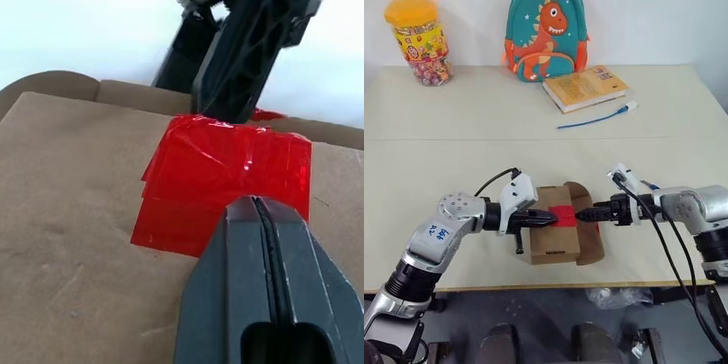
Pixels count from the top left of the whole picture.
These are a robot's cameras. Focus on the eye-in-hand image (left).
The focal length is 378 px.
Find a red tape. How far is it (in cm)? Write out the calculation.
Position in the image: (219, 179)
Endpoints: (142, 177), (310, 204)
Span in the image = √((310 − 142)² + (204 − 177)²) = 170 px
Actual span ≈ 5.2 cm
Depth = focal length × actual span ÷ span in the image = 378 × 5.2 ÷ 170 = 11.6 cm
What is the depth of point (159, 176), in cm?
11.3
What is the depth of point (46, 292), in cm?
9.1
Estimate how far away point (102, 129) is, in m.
0.130
